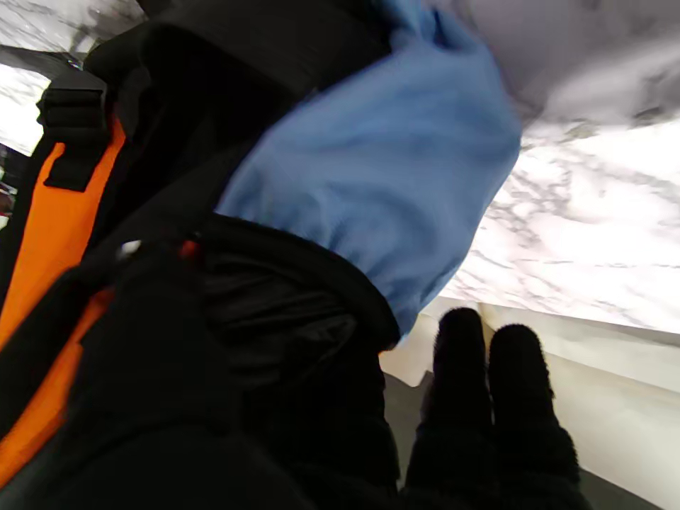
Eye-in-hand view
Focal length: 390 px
Question: what is distance of the point at (x=268, y=251) to the camera
(A) 9.8 cm
(B) 14.0 cm
Answer: (A) 9.8 cm

Question: Find the depth of the point at (x=349, y=88).
(A) 23.7 cm
(B) 10.8 cm
Answer: (B) 10.8 cm

Question: What's the range from the camera to the point at (x=275, y=257)?
(A) 4.6 cm
(B) 9.9 cm
Answer: (B) 9.9 cm

Question: Find the distance between the point at (x=281, y=56) and the camera.
(A) 6.0 cm
(B) 10.5 cm
Answer: (B) 10.5 cm

Question: Pick the farther one: the point at (x=534, y=277) or the point at (x=552, y=69).
(A) the point at (x=552, y=69)
(B) the point at (x=534, y=277)
Answer: (B) the point at (x=534, y=277)

Question: What depth does the camera see the point at (x=452, y=284) at?
(A) 204.5 cm
(B) 97.2 cm
(C) 46.2 cm
Answer: (C) 46.2 cm

Question: So how far is the point at (x=275, y=257) from the point at (x=552, y=69)?
(A) 20.5 cm
(B) 12.3 cm
Answer: (B) 12.3 cm

